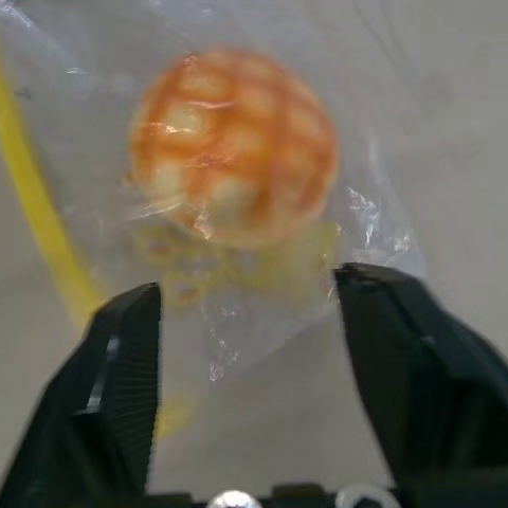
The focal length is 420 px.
how wide would u say the orange snack near <234, 142> is
(in mm)
Answer: 73 millimetres
